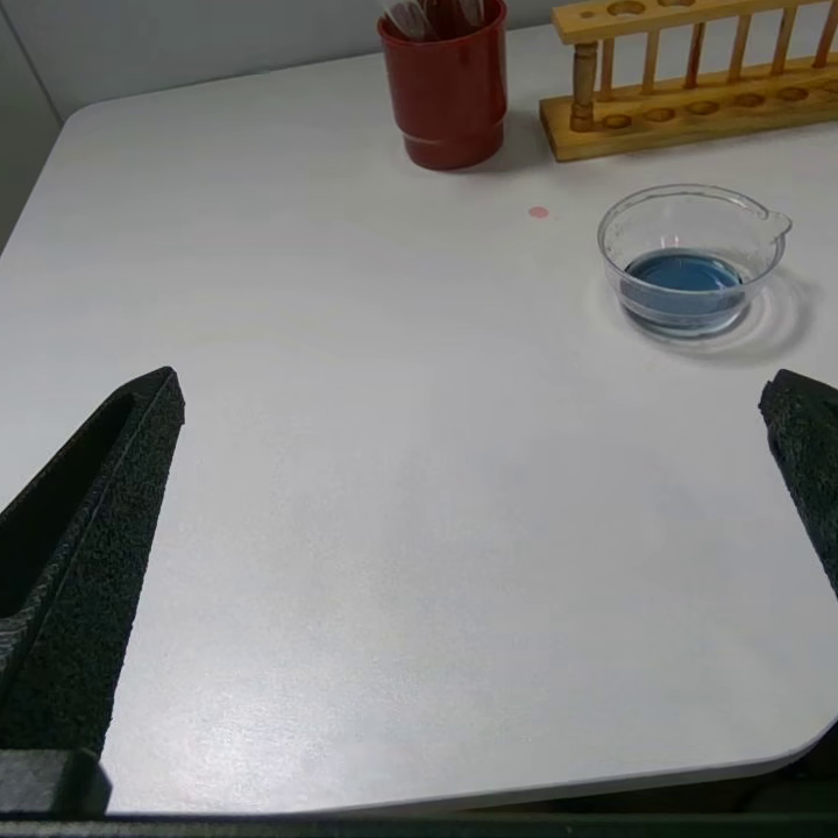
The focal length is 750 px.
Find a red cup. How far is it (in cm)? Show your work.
Location: (447, 73)
Edge pixels: (391, 97), (504, 79)
Size in the image = √((504 − 391)² + (97 − 79)²) = 114 px
True size ≈ 7.3 cm
Distance = focal length × true size ÷ size in the image = 750 × 7.3 ÷ 114 = 48.0 cm
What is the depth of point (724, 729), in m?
0.259
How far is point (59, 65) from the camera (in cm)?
65.3
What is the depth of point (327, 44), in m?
0.656
